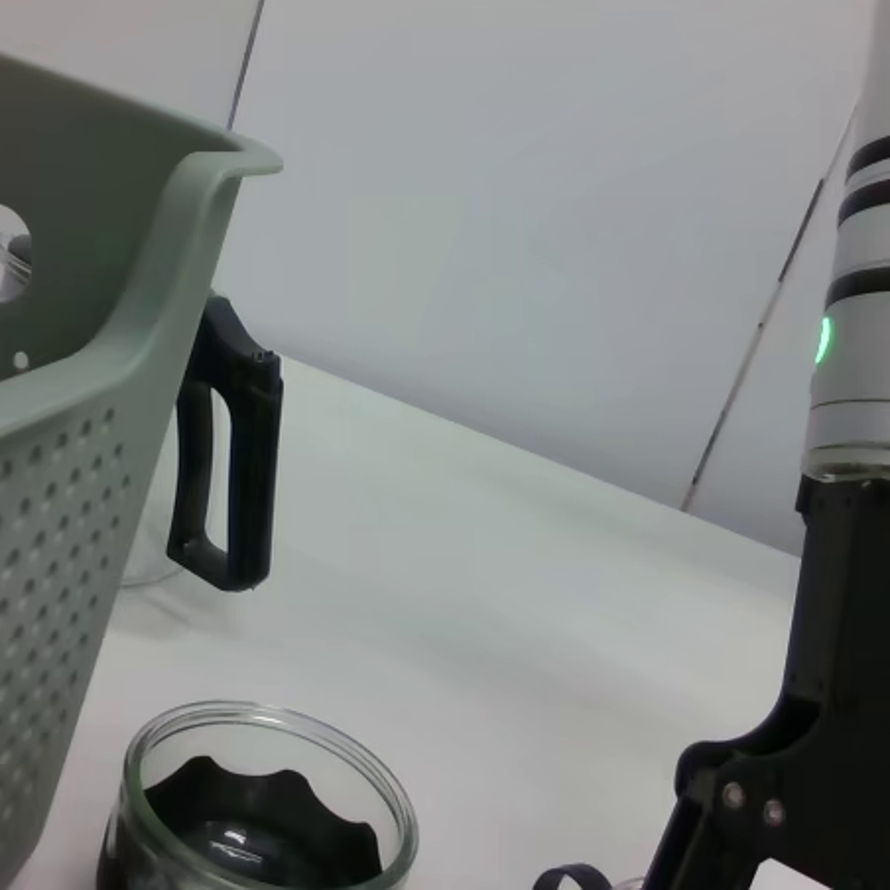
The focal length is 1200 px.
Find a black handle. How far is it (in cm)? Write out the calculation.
Pixel: (231, 367)
Edges: (216, 587), (236, 316)
Span in the image = √((236 − 216)² + (587 − 316)²) = 272 px
True span ≈ 10.4 cm
Depth = focal length × true span ÷ span in the image = 1200 × 10.4 ÷ 272 = 45.9 cm
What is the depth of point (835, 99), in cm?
75.5
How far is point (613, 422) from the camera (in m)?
0.848
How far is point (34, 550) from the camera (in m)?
0.223
